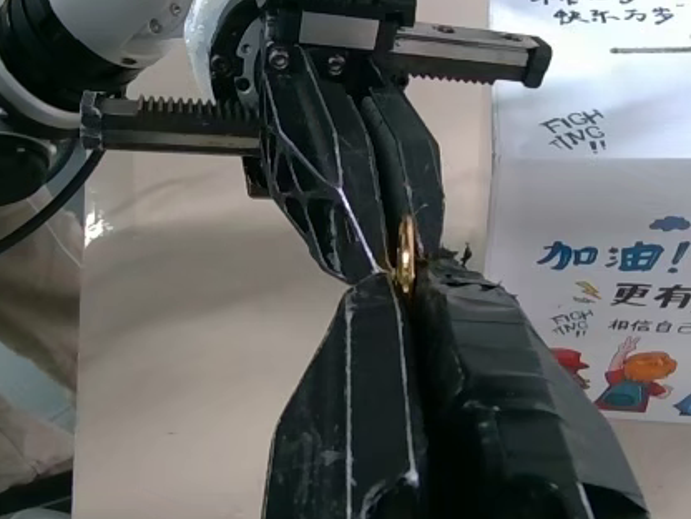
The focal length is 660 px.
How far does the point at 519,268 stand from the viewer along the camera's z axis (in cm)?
24.5

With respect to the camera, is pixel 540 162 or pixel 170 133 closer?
pixel 170 133

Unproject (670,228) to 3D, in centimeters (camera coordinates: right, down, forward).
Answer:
(11.1, -1.1, 22.1)

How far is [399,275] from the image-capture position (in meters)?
0.10

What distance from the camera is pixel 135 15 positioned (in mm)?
243

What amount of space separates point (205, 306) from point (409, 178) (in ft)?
0.78

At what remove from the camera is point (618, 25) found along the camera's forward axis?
0.813 ft

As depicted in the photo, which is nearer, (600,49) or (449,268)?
(449,268)

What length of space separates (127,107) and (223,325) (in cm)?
18.5

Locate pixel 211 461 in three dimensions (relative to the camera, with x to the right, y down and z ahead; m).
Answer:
(-0.060, 0.090, 0.289)

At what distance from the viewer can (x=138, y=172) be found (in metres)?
0.43

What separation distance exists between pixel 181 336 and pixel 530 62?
0.740ft

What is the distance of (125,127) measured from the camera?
0.554ft

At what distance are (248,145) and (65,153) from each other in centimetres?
18.7

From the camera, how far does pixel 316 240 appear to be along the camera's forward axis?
0.13m

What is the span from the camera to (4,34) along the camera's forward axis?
26.1 centimetres

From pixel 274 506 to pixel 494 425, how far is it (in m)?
0.02

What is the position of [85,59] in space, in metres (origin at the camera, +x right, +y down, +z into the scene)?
(-0.106, -0.082, 0.260)

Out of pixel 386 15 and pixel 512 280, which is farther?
pixel 512 280

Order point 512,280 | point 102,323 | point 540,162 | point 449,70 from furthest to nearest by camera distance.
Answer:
point 102,323, point 512,280, point 540,162, point 449,70

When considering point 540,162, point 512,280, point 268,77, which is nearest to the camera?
point 268,77

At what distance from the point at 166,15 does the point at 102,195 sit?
0.20 m

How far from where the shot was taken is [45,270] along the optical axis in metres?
0.89
